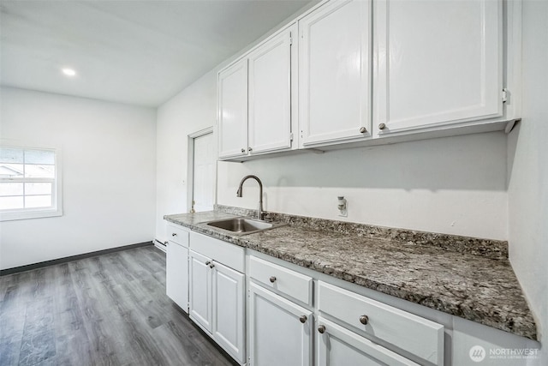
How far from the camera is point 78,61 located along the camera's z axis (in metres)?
2.62

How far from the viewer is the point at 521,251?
0.77m

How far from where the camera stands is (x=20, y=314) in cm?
218

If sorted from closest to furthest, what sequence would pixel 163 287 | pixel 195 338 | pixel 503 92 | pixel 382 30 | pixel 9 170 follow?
pixel 503 92 → pixel 382 30 → pixel 195 338 → pixel 163 287 → pixel 9 170

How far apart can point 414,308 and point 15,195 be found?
490 centimetres

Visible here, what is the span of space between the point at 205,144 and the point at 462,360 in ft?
10.4

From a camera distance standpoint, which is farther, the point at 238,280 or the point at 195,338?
the point at 195,338

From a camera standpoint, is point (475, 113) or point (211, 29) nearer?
point (475, 113)

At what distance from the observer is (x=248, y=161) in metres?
2.37

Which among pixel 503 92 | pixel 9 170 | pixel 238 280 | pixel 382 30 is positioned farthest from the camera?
pixel 9 170

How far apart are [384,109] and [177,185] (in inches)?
133

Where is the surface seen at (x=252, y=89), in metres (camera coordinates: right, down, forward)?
(-0.17, -0.75, 1.82)

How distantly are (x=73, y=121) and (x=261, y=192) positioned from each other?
142 inches

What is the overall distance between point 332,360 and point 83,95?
15.5 feet

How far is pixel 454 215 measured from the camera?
117 centimetres

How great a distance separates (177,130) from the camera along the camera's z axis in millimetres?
3693

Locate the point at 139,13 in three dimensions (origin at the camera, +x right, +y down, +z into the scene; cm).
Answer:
(-113, -142, 190)

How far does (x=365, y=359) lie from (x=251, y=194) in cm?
167

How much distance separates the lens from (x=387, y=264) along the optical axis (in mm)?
971

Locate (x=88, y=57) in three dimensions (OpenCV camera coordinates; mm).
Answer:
(-2075, -1409, 2537)

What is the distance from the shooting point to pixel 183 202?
11.5 ft

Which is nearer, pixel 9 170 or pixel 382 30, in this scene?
pixel 382 30

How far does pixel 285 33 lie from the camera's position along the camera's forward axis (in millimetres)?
1564
